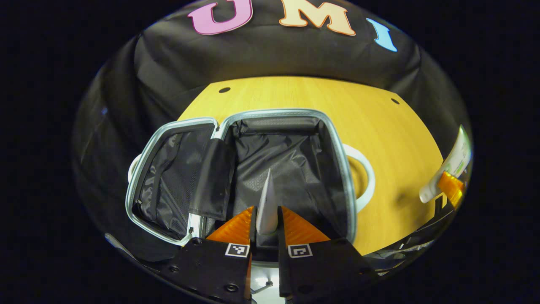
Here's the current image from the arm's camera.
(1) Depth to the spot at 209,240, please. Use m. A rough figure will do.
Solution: 0.07 m
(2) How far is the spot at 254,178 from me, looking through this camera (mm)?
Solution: 261 mm
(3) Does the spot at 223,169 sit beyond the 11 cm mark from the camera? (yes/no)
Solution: yes
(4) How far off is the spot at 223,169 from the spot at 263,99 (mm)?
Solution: 328 mm
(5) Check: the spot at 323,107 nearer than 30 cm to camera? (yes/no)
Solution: no
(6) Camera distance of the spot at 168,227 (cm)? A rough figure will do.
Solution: 17 cm
